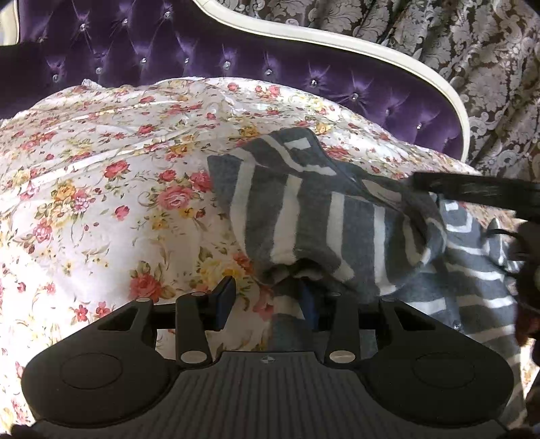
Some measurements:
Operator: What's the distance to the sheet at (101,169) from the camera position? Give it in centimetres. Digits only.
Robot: 19.6
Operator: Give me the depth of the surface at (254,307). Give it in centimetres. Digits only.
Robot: 15.1
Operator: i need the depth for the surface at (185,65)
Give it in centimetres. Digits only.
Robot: 45.0
